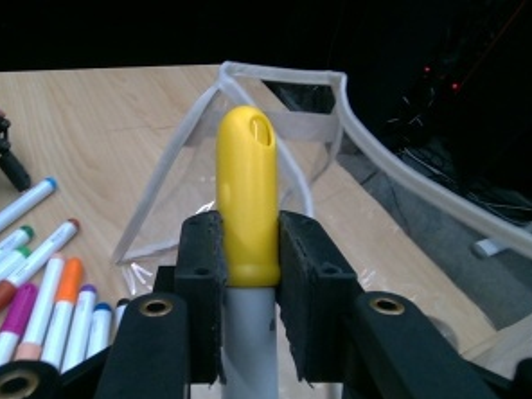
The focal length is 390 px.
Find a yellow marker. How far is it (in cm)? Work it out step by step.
Position in the image: (245, 144)
Endpoints: (218, 197), (277, 196)
Size in the image = √((277 - 218)² + (197 - 196)²) = 59 px
Real size ≈ 1.8 cm
Distance from the camera = focal length · real size / size in the image = 390 · 1.8 / 59 = 11.9 cm
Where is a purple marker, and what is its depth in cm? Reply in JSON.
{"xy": [20, 308], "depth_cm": 31.1}
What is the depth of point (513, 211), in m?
1.789
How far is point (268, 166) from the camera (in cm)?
11.9
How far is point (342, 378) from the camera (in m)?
0.079
